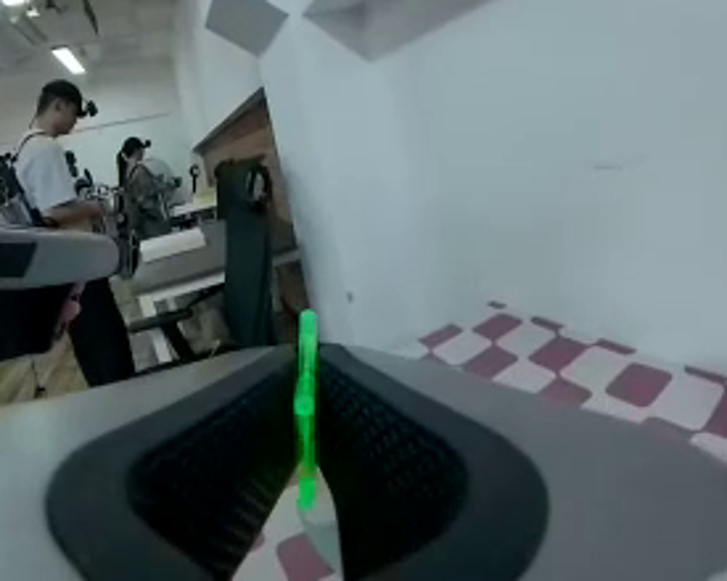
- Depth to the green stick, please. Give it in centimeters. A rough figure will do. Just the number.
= 12
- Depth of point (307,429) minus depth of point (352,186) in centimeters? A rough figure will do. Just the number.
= -85
